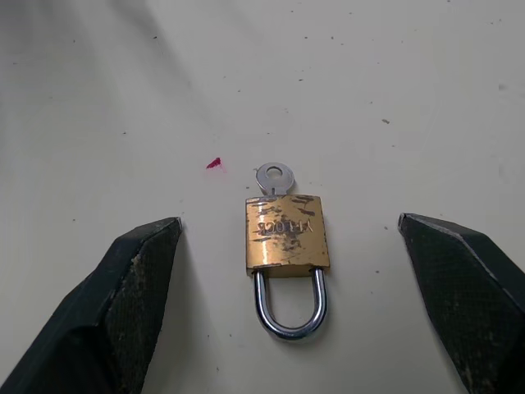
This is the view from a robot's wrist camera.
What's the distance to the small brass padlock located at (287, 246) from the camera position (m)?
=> Maybe 0.093 meters.
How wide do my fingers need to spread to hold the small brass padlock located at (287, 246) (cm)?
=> Around 2.4 centimeters across.
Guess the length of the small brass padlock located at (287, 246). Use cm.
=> 5.7 centimeters, roughly.
